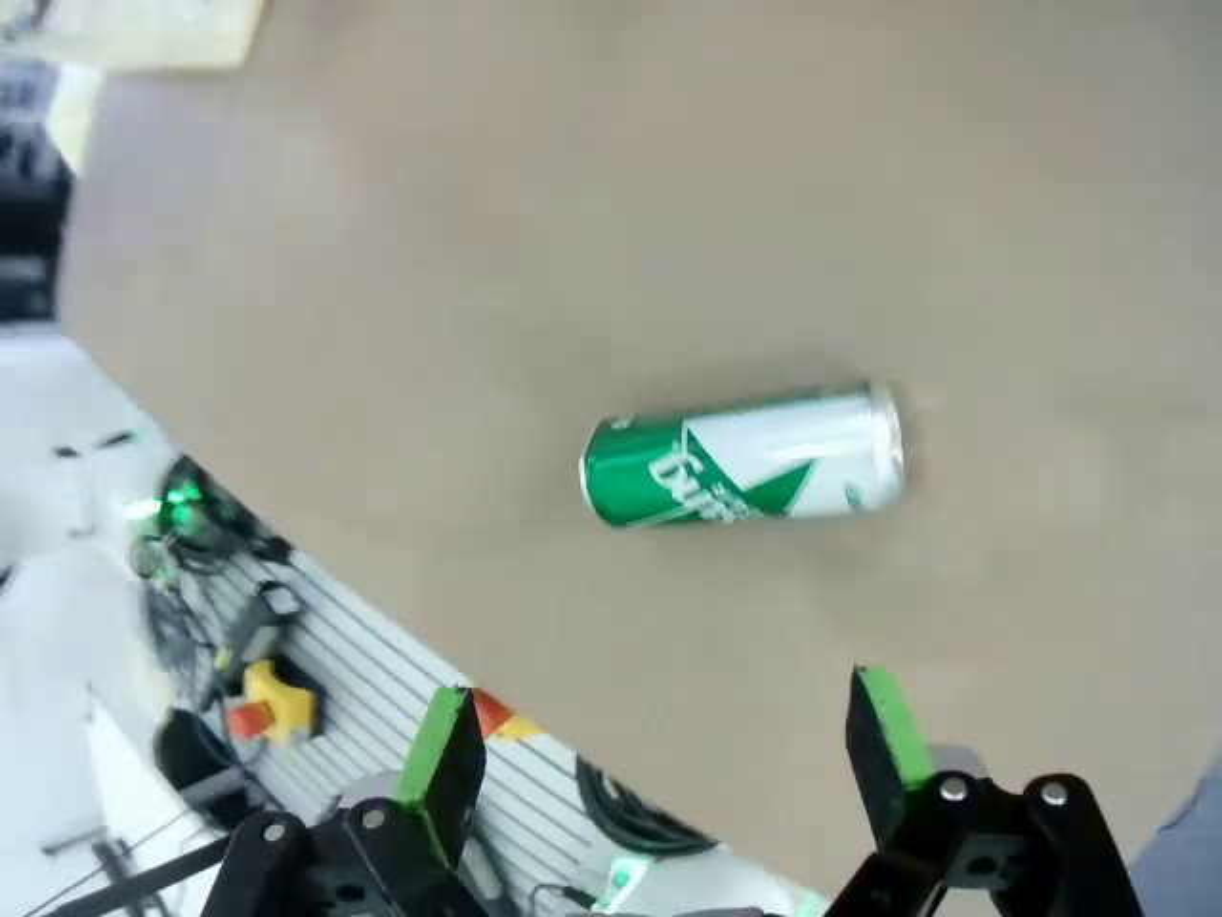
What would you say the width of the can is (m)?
0.04m or so.
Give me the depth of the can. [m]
The can sits about 0.23m away.
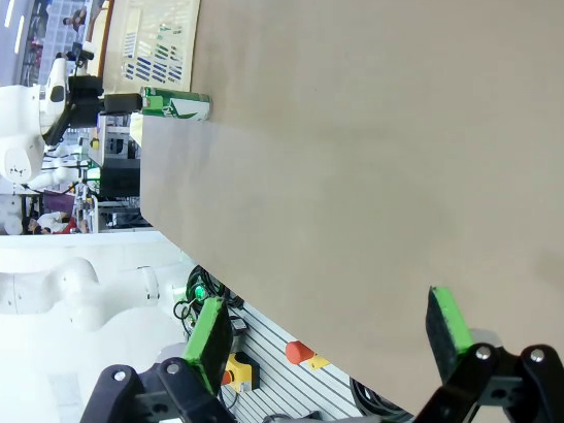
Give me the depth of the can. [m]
The can sits about 0.57m away.
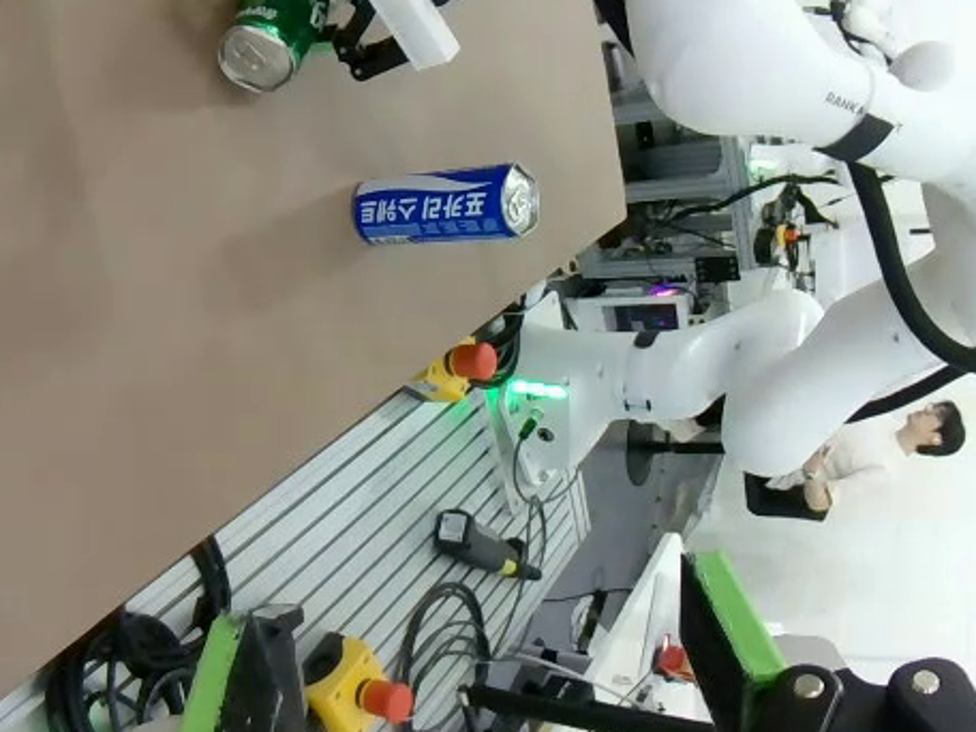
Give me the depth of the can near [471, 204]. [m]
The can near [471, 204] sits about 0.52m away.
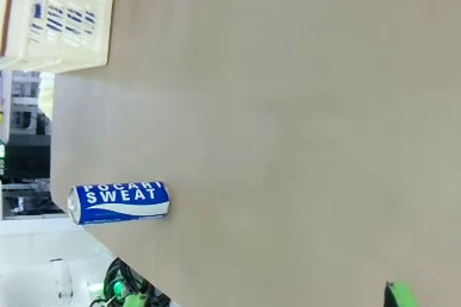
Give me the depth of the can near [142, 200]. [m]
The can near [142, 200] sits about 0.52m away.
